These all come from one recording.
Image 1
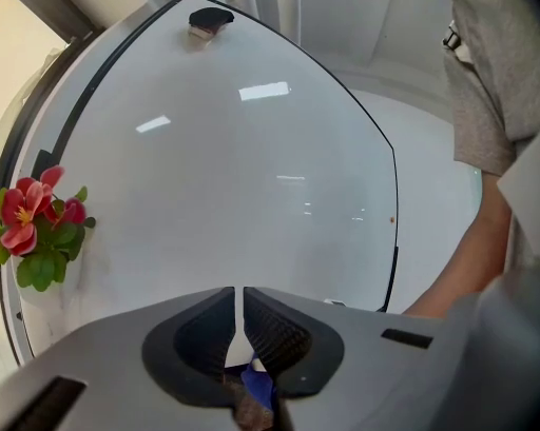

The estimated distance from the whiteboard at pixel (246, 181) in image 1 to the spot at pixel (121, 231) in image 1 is 0.201 m.
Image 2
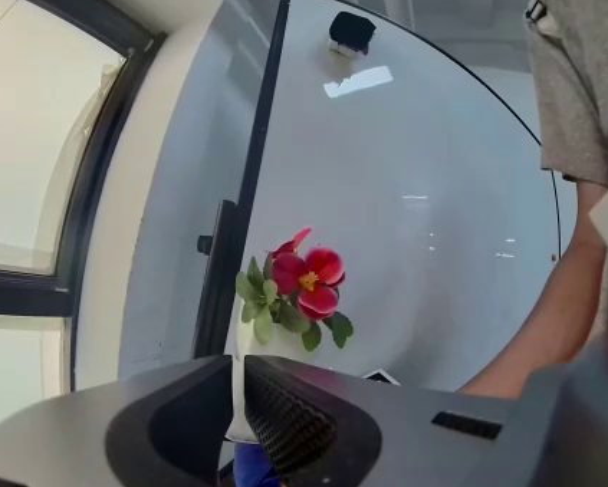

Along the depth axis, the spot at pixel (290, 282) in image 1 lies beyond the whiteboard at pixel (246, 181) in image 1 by 0.058 m.
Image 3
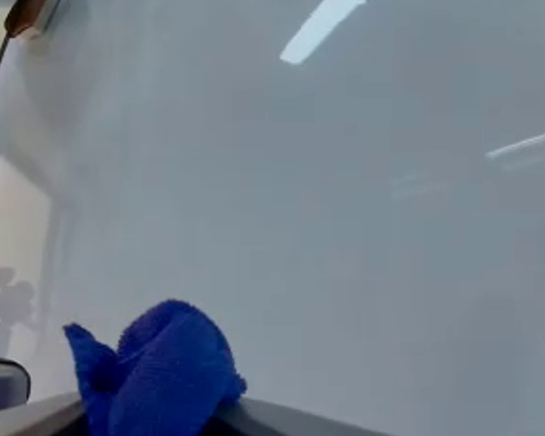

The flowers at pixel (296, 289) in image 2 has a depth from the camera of 0.175 m.
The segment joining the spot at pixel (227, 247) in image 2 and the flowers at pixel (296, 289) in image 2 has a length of 0.117 m.
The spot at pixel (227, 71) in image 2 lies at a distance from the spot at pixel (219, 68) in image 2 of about 0.028 m.
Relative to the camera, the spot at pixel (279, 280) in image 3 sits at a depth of 0.170 m.
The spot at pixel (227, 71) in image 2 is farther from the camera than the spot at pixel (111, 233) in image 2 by 0.108 m.
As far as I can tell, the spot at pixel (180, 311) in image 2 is 0.371 m from the camera.
